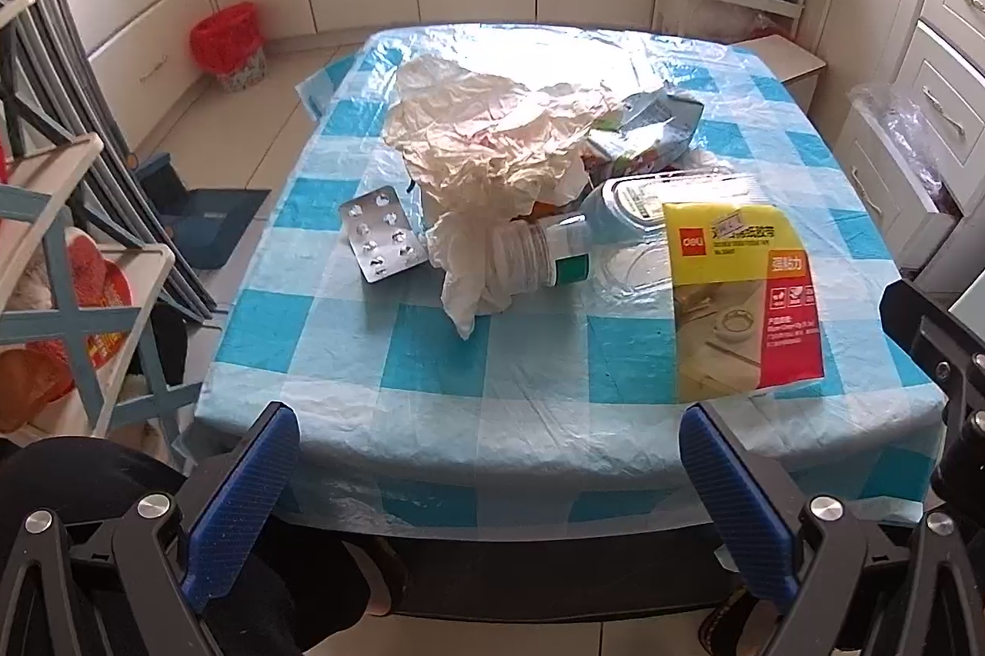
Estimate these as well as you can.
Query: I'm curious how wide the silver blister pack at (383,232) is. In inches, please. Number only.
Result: 1.7
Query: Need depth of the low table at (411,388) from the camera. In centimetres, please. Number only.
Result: 24.8
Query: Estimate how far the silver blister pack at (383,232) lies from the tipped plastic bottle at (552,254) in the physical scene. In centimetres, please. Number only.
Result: 12.8
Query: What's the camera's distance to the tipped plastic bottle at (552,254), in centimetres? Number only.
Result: 25.2
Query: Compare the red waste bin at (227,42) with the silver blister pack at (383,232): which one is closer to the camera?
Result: silver blister pack
